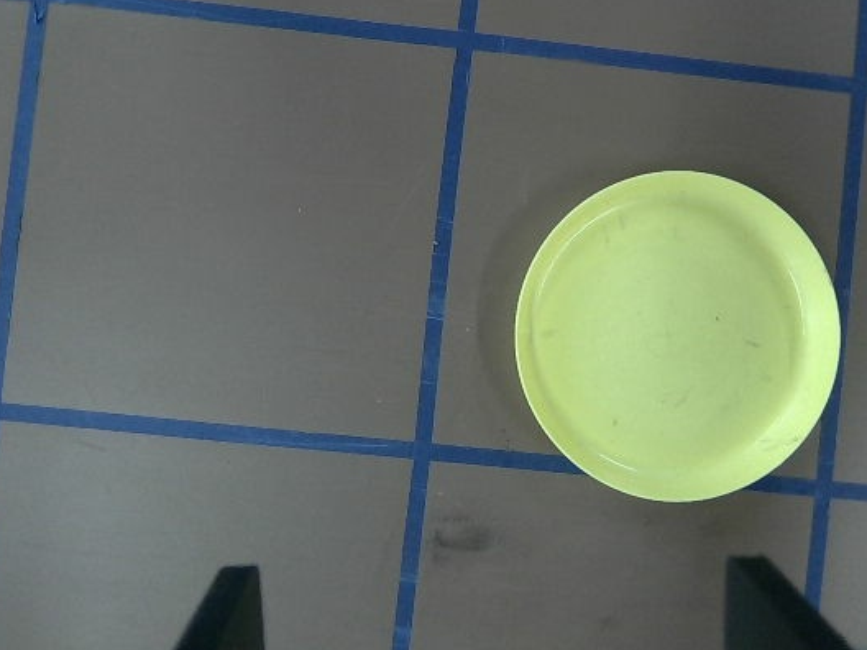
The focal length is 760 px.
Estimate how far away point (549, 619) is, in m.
0.44
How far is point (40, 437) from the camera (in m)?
0.42
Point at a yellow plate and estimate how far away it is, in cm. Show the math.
Pixel: (677, 320)
Edges: (677, 171), (677, 499)
Size in pixels = 499 − 171 = 328 px
True size ≈ 18.4 cm
Distance from the camera = focal length × true size / size in pixels = 760 × 18.4 / 328 = 42.6 cm
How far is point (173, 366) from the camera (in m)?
0.43
